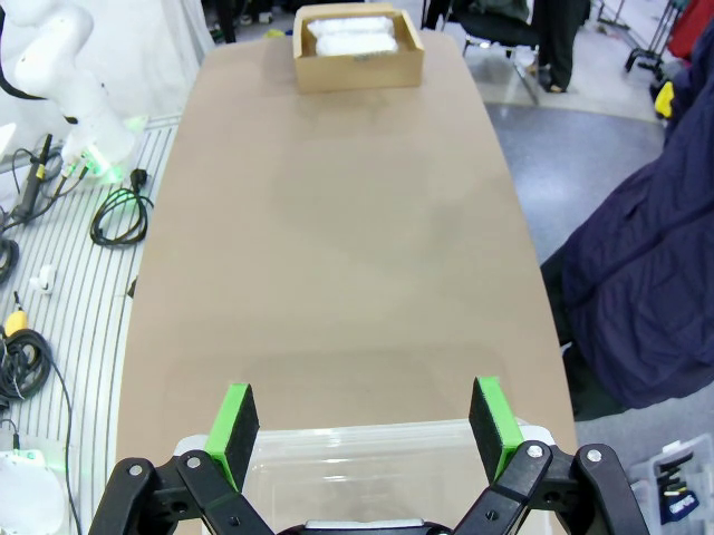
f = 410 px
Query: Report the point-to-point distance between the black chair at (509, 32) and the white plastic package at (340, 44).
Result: 154.8 cm
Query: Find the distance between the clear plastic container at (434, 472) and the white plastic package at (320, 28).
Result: 82.3 cm
